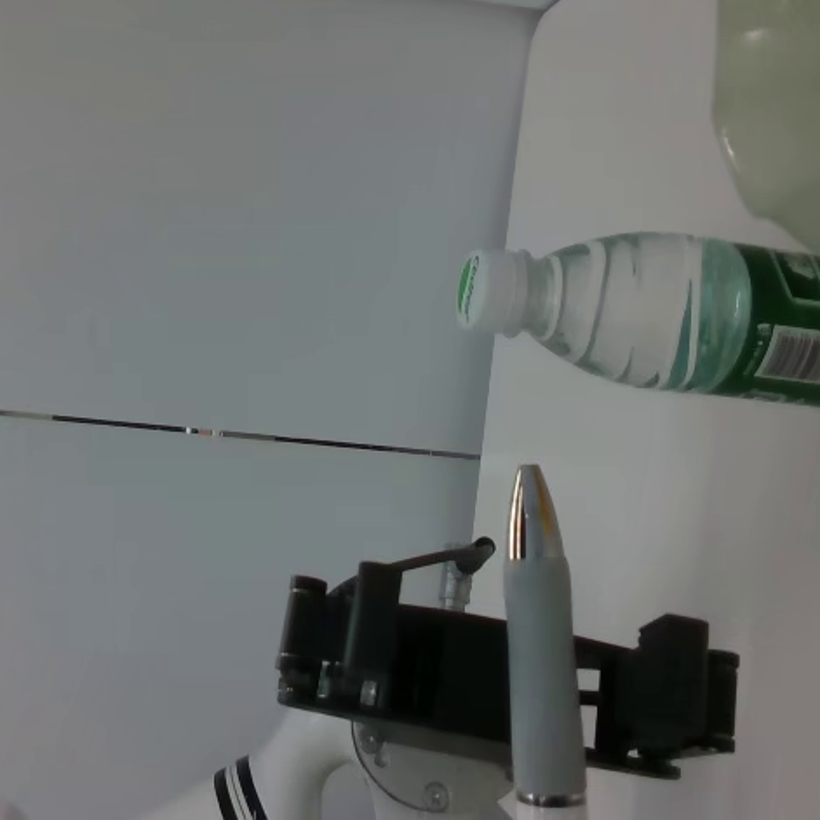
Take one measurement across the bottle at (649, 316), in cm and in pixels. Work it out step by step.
Real size ≈ 5.8 cm
Edges: (643, 387), (658, 233)
Apparent size = √((658 − 643)² + (387 − 233)²) = 155 px
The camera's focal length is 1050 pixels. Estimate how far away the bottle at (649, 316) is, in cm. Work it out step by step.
Depth = focal length × real size ÷ apparent size = 1050 × 5.8 ÷ 155 = 39.3 cm
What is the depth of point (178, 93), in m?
0.816
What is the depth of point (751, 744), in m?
0.488
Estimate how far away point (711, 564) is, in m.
0.534
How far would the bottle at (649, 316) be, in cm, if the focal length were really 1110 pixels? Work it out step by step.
Depth = focal length × real size ÷ apparent size = 1110 × 5.8 ÷ 155 = 41.5 cm
